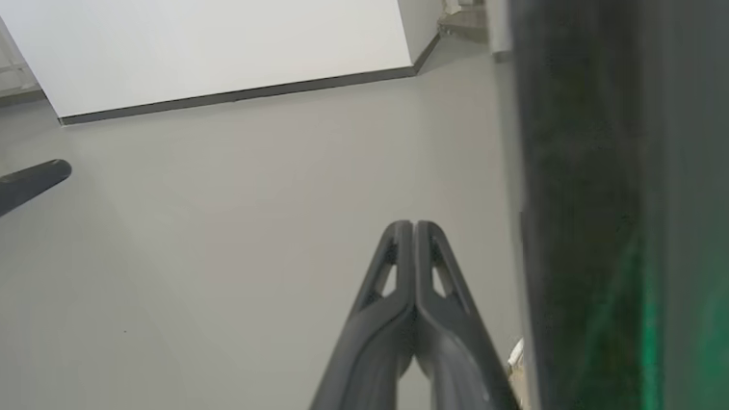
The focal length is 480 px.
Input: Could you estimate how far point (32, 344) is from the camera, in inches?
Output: Estimated at 33.3 in.
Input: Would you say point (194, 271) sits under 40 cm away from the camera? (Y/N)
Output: N
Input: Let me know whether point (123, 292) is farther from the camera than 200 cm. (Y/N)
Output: N
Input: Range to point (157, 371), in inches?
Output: Point (157, 371) sits about 28.5 in away.
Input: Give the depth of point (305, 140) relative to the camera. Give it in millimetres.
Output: 1302 mm or so.
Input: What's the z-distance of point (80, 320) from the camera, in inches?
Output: It's roughly 34.0 in from the lens.
